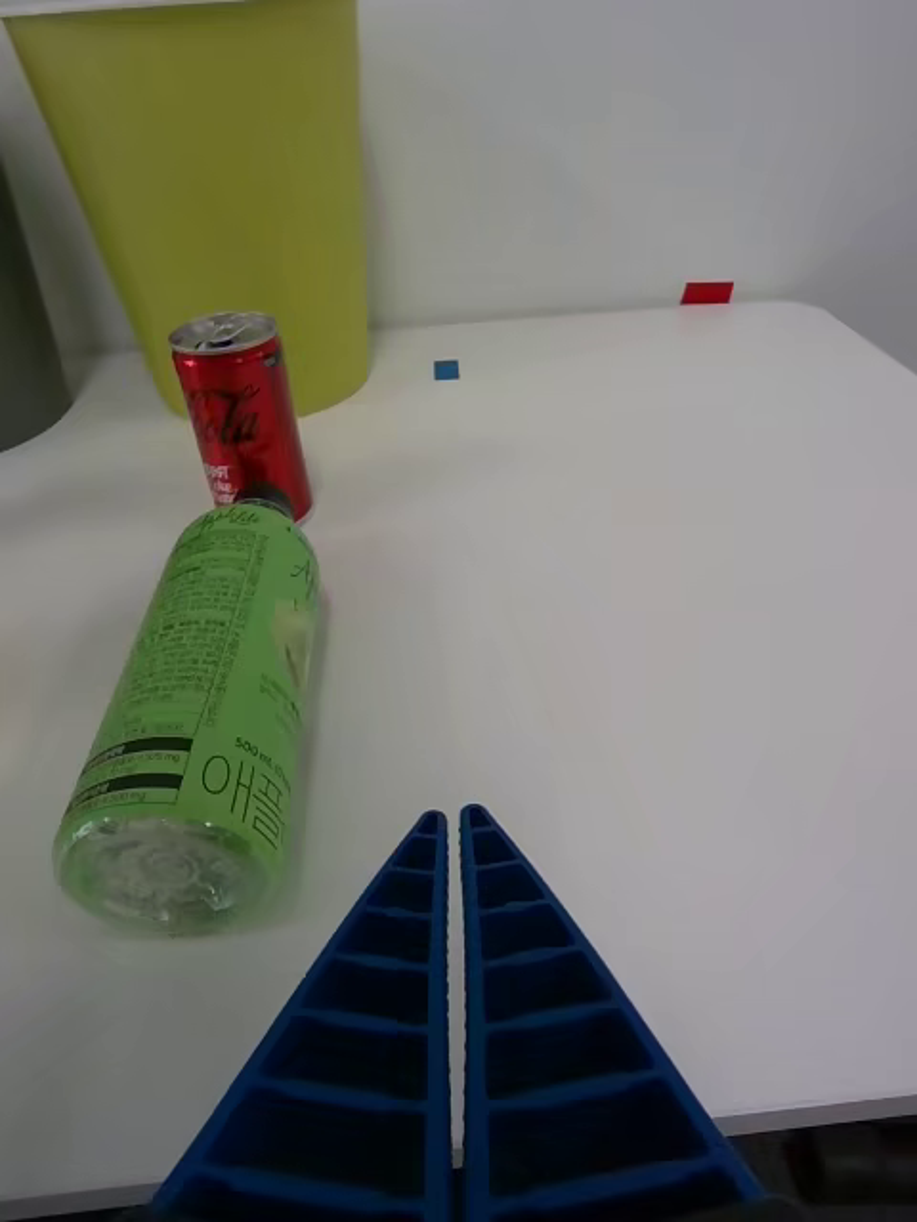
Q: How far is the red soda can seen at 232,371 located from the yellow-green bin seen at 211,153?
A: 6.0 inches.
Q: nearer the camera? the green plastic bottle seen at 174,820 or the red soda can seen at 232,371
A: The green plastic bottle.
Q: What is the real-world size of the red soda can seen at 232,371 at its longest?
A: 3.4 inches.
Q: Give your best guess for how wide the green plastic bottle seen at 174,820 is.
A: 2.4 inches.
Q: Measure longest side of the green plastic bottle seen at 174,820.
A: 6.3 inches.
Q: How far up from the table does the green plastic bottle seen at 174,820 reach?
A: 2.5 inches.
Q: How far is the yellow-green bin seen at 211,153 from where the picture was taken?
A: 15.9 inches.
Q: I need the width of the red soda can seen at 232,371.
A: 1.9 inches.
